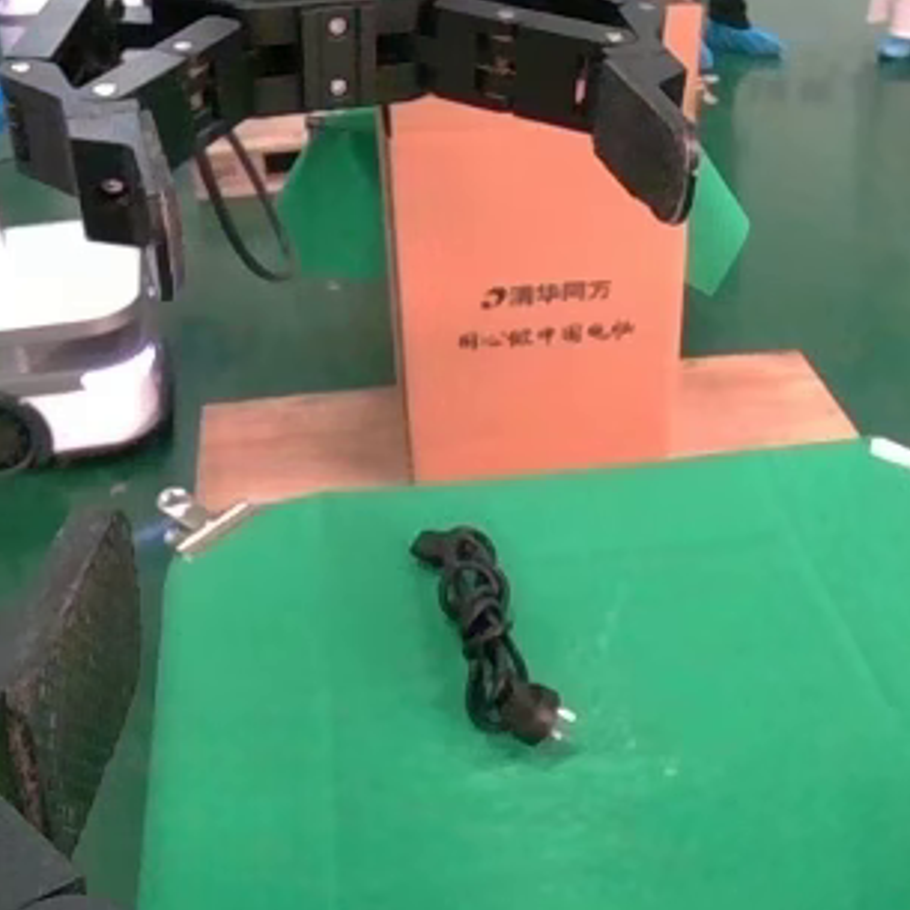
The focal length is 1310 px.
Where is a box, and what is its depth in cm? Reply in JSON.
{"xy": [535, 261], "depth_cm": 176.1}
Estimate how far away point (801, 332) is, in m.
2.644
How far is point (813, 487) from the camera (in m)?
0.978
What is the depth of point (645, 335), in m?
1.856
